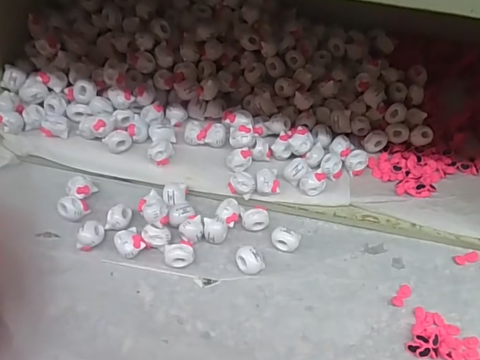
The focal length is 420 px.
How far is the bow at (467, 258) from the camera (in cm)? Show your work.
Opposite edges: (453, 262), (479, 255)
Actual size ≈ 2.5 cm
Apparent size = √((479 - 453)² + (262 - 255)²) = 27 px
Depth = focal length × actual size / apparent size = 420 × 2.5 / 27 = 38.9 cm
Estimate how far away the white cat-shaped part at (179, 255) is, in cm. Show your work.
Opposite edges: (163, 255), (194, 255)
Actual size ≈ 2.8 cm
Apparent size = 194 - 163 = 31 px
Depth = focal length × actual size / apparent size = 420 × 2.8 / 31 = 37.9 cm
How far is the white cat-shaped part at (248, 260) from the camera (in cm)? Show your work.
Opposite edges: (235, 260), (263, 260)
Actual size ≈ 2.5 cm
Apparent size = 263 - 235 = 28 px
Depth = focal length × actual size / apparent size = 420 × 2.5 / 28 = 37.5 cm
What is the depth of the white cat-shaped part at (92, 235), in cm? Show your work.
Opposite edges: (88, 220), (88, 250)
Actual size ≈ 2.7 cm
Apparent size = 250 - 220 = 30 px
Depth = focal length × actual size / apparent size = 420 × 2.7 / 30 = 37.8 cm
